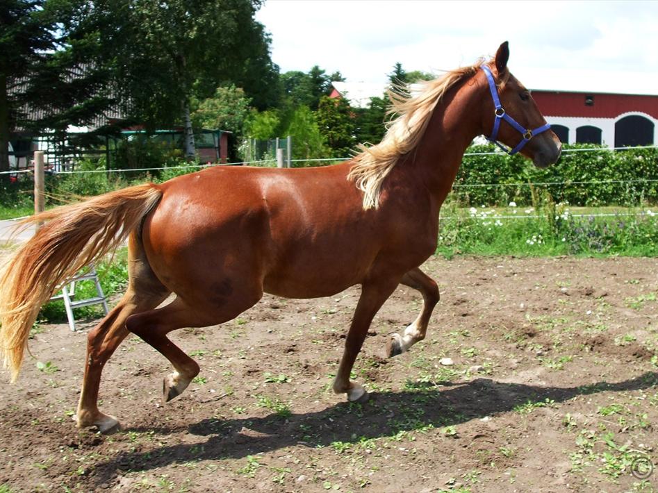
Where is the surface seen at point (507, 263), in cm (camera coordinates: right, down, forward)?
(240, 23, 871)

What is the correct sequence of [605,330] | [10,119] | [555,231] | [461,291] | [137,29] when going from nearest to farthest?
[605,330] < [461,291] < [555,231] < [10,119] < [137,29]

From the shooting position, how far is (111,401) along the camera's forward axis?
4555 mm

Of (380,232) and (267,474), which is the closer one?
(267,474)

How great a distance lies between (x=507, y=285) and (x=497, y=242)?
249 centimetres

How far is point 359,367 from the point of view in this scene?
16.9 ft

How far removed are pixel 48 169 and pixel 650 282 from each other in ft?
56.0

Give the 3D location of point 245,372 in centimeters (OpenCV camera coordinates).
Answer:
(-65, 98, 505)

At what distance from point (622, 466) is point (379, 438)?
137 centimetres

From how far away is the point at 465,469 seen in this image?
3.58 metres

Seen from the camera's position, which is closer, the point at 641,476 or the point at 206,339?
the point at 641,476

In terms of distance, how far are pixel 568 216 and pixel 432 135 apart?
6.04 meters

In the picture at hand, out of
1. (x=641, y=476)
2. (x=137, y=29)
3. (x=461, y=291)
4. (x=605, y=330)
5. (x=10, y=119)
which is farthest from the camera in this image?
(x=137, y=29)

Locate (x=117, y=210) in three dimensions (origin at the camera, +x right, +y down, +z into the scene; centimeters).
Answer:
(-128, -22, 394)

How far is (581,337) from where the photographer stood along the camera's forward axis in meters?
5.58

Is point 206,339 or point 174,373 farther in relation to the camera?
point 206,339

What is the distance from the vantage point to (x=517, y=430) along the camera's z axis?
4026mm

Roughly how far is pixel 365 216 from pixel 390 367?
1472 millimetres

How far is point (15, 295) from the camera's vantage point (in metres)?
3.92

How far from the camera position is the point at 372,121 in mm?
22285

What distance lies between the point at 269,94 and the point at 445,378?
149 ft

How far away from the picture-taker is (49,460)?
3.72 metres

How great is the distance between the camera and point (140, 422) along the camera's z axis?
167 inches
